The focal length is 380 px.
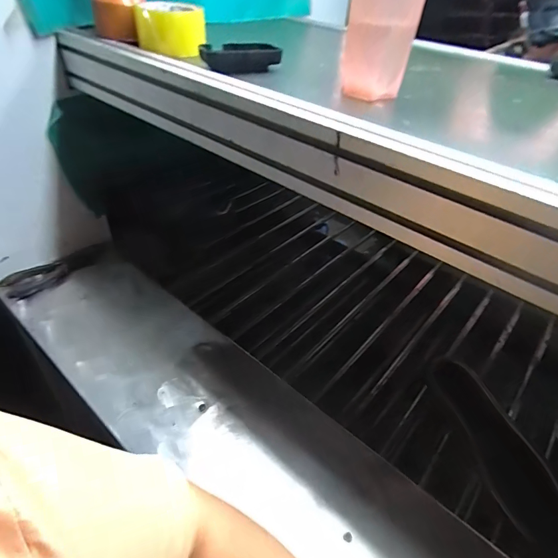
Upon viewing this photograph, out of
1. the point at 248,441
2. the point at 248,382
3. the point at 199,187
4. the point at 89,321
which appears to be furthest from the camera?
the point at 199,187

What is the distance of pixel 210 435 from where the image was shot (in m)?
0.54

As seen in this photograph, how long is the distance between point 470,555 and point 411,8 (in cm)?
61.4

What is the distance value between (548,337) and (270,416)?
0.59 meters

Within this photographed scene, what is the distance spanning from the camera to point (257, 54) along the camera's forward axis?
1.583 feet

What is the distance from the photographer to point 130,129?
0.61m

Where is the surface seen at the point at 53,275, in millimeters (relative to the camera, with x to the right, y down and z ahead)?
(-438, -7, 742)

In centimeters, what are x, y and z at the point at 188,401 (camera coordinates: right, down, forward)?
(-13.4, 18.3, 56.9)

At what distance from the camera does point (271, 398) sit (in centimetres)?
57.8

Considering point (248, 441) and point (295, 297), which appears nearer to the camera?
point (248, 441)

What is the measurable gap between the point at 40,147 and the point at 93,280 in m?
0.26

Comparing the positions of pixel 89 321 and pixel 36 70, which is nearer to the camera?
pixel 36 70

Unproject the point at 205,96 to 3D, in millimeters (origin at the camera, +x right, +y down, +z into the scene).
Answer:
(-85, -211, 441)

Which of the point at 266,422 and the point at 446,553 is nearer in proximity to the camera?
the point at 446,553

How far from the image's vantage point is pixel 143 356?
63.1 centimetres

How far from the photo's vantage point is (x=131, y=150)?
0.70 m

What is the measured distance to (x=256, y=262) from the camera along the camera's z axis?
918 millimetres

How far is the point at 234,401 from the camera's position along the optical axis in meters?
0.57

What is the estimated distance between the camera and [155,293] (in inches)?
30.33

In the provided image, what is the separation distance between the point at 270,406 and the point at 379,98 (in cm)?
44.1

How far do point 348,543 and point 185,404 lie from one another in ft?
0.92

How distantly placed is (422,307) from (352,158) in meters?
0.56

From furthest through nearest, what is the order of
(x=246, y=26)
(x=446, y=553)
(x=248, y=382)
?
(x=246, y=26) → (x=248, y=382) → (x=446, y=553)
